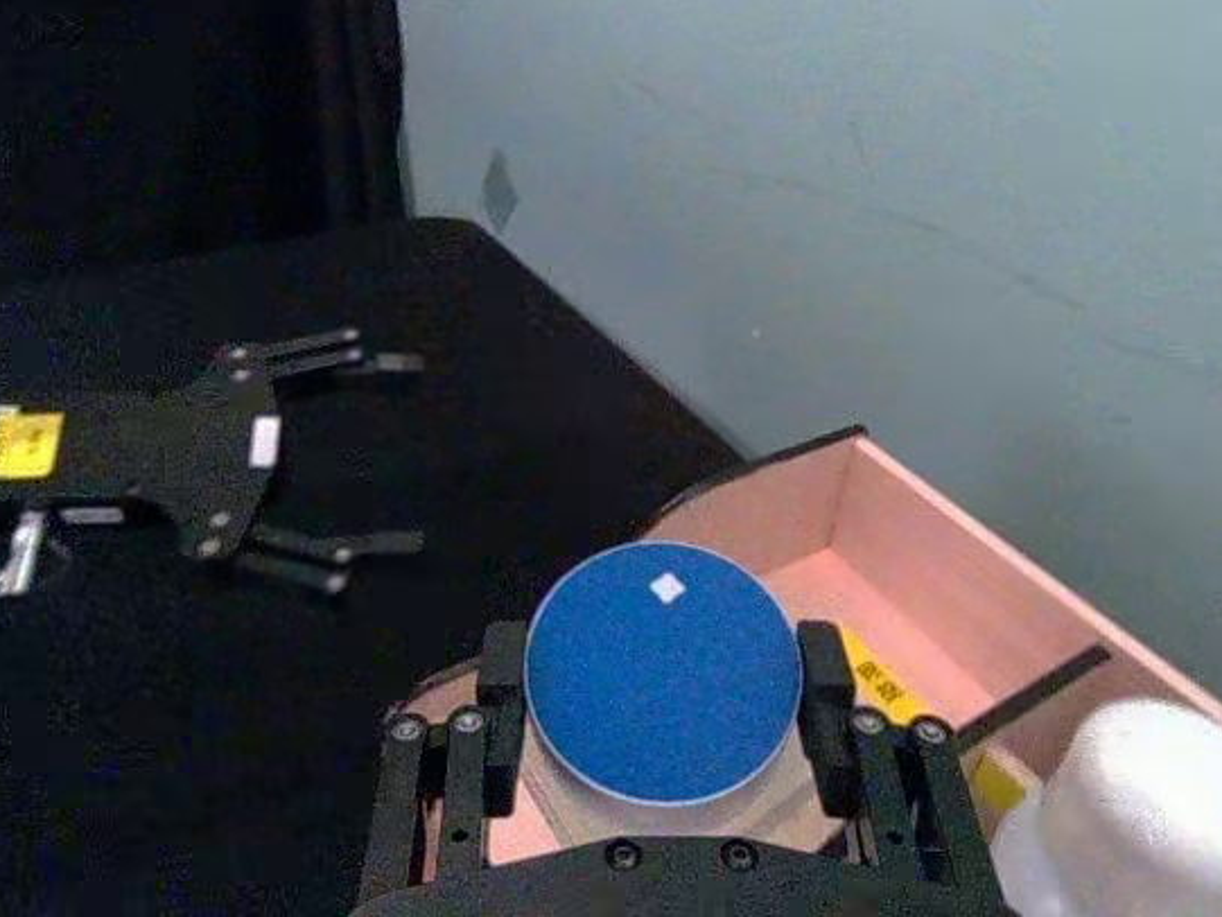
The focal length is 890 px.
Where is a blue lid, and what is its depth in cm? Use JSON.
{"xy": [662, 662], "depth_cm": 15.1}
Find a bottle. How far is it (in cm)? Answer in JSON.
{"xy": [1159, 821], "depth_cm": 14.5}
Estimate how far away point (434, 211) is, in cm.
92.7
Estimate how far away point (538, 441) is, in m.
0.548
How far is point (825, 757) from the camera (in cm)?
13.9
